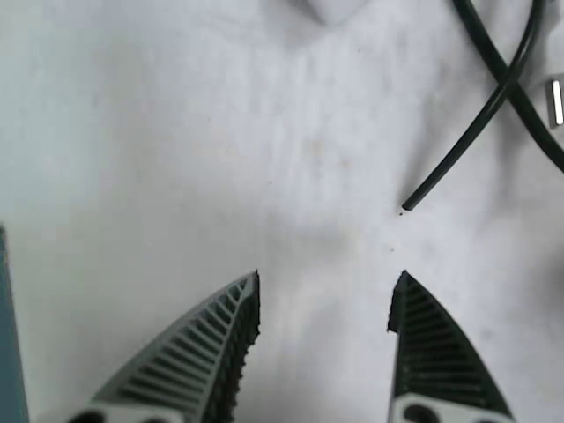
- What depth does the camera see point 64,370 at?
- 18.4 centimeters
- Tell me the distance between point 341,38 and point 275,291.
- 10.1 centimeters
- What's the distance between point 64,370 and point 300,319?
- 11.5 centimeters
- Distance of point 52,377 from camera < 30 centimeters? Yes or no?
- yes
